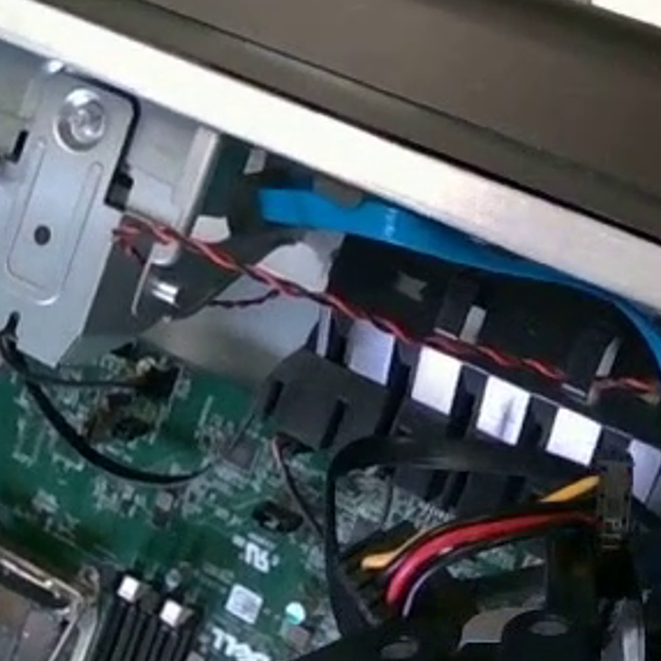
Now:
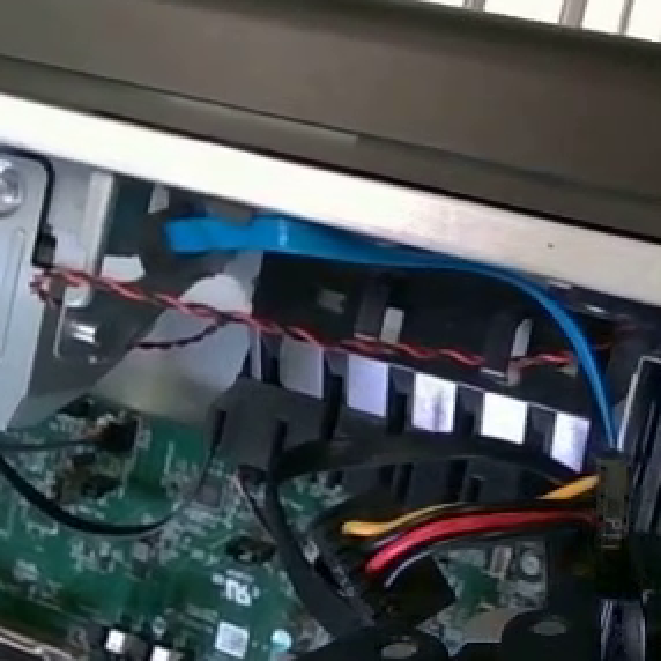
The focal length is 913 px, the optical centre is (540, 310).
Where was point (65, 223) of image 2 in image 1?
[145, 164]
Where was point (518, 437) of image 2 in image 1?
[585, 458]
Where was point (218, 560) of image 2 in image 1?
[241, 522]
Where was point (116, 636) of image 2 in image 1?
[130, 583]
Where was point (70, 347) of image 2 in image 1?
[148, 305]
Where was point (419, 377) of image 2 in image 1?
[492, 381]
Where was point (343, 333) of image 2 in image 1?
[426, 329]
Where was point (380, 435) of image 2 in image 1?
[441, 434]
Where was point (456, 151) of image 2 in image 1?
[596, 167]
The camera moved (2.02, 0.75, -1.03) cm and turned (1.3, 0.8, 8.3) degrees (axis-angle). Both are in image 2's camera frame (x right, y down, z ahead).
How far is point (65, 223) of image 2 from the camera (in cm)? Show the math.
Same point in image 1: (145, 164)
Lens distortion: small
Corrected for the turn = (145, 164) rotated by (-1.3, -0.8, -8.3) degrees = (115, 244)
Parallax in x = 115 - 65 = 50 px
Pixels from centre = 115 - 540 = -425 px
Depth = (focal length * move right - pixels from centre * move ahead) / parallax = (913 * 2.02 - (-425) * (-1.03)) / 50 = (1844.26 - 437.75) / 50 = 1406.51 / 50 = 28.1 cm
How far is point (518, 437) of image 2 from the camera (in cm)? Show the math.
Same point in image 1: (585, 458)
Lens distortion: small
Corrected for the turn = (585, 458) rotated by (-1.3, -0.8, -8.3) degrees = (595, 472)
Parallax in x = 595 - 518 = 77 px
Pixels from centre = 595 - 540 = 55 px
Depth = (focal length * move right - pixels from centre * move ahead) / parallax = (913 * 2.02 - 55 * (-1.03)) / 77 = (1844.26 - (-56.65)) / 77 = 1900.91 / 77 = 24.7 cm
